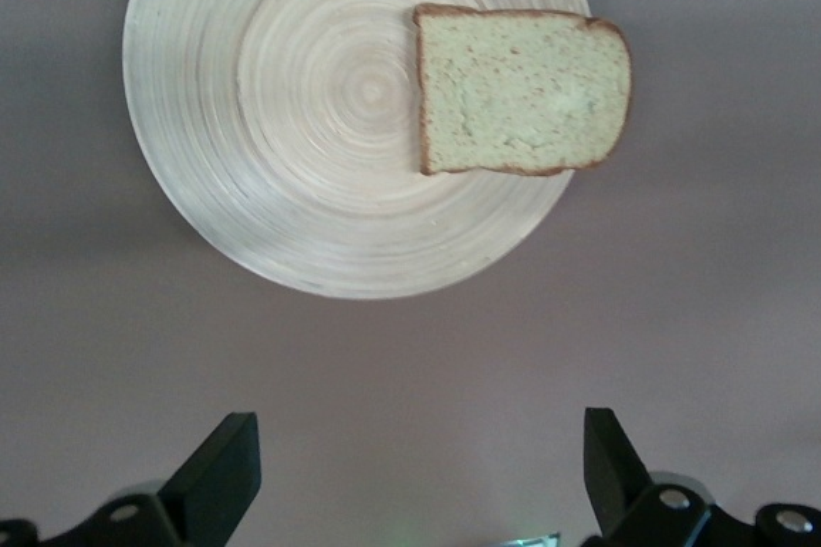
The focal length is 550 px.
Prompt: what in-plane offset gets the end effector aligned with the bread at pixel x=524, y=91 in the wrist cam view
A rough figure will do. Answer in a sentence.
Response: Aligning the claw with the bread at pixel x=524, y=91 in the gripper frame takes 54 mm right and 125 mm up.

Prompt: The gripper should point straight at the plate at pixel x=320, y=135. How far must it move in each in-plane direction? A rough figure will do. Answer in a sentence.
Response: The alignment correction needed for the plate at pixel x=320, y=135 in the gripper's frame is 89 mm left and 96 mm up.

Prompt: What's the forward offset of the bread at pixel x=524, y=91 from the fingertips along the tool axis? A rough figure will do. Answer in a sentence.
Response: Moving straight along its axis, the tool tip reaches the level of the bread at pixel x=524, y=91 after 219 mm.

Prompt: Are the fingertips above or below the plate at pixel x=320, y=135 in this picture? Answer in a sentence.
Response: In the picture, the fingertips are below the plate at pixel x=320, y=135.

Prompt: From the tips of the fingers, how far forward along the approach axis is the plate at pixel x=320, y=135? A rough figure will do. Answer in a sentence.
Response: Only counting the approach direction, the plate at pixel x=320, y=135 is forward of the fingertip plane by 239 mm.

